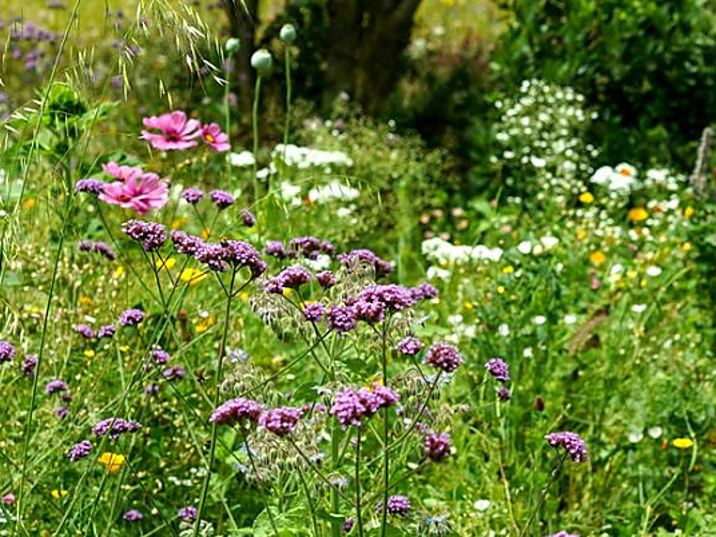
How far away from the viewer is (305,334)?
6.59 ft

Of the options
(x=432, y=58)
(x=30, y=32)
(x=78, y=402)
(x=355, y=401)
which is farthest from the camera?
(x=432, y=58)

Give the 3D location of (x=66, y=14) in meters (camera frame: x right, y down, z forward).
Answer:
(-2.41, -2.10, 9.93)

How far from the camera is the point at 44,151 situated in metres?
2.87

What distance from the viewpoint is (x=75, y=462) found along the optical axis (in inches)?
100.0

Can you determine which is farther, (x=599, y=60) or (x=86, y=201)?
(x=599, y=60)

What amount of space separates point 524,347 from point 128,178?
4.42ft

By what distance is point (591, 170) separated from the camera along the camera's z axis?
5204 mm

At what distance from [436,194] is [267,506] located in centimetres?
385

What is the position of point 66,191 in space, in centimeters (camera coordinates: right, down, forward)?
(-61, -16, 251)

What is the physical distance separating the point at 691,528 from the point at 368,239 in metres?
2.30

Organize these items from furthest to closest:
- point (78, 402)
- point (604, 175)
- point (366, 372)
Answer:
point (604, 175) → point (78, 402) → point (366, 372)

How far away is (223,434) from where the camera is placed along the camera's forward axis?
2.66 meters

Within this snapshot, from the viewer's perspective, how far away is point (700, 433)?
3102mm

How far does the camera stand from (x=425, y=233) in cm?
514

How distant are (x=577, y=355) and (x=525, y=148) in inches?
81.7

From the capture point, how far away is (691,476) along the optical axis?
3084 millimetres

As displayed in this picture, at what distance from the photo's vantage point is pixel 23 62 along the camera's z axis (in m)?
6.66

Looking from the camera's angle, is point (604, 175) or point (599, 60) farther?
point (599, 60)

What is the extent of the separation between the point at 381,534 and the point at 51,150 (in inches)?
62.0

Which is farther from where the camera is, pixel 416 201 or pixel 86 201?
pixel 416 201

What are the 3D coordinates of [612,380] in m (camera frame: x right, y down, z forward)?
(0.72, 0.32, 3.37)

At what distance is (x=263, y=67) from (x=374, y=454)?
4.66 ft
